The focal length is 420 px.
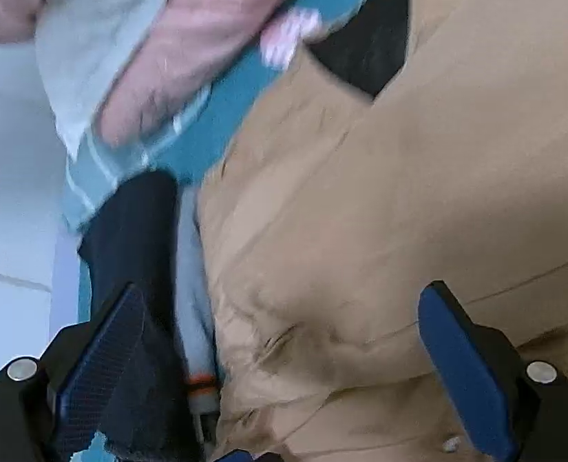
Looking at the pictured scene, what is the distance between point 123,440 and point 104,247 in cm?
25.1

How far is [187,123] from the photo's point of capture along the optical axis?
55.2 centimetres

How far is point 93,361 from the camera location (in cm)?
8.2

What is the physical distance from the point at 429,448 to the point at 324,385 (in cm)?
8.1

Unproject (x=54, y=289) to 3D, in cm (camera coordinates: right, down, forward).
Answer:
(-44.5, 12.7, 73.9)

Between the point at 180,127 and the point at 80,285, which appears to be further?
the point at 80,285

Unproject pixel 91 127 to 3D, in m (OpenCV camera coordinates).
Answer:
(-0.273, -0.140, 0.543)

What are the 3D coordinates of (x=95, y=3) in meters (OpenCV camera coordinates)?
(-0.232, -0.270, 0.425)

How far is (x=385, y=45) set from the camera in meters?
0.279

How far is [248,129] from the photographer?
37.6 cm

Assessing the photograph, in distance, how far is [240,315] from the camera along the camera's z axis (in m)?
0.318

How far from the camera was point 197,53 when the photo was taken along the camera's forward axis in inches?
17.52

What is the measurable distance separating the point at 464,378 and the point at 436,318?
0.021m

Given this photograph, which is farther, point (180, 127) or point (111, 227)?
point (180, 127)

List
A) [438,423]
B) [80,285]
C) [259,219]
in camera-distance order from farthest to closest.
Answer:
[80,285] > [259,219] > [438,423]

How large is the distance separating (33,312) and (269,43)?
660 mm

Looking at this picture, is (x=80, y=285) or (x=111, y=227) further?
(x=80, y=285)

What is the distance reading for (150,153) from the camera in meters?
0.631

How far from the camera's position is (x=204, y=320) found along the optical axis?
40.6 centimetres

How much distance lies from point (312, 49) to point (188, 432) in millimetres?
357

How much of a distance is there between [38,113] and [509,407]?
1.016 m

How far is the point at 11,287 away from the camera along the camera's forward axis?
2.285 feet

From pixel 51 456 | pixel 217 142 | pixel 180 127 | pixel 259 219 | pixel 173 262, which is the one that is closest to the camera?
pixel 51 456
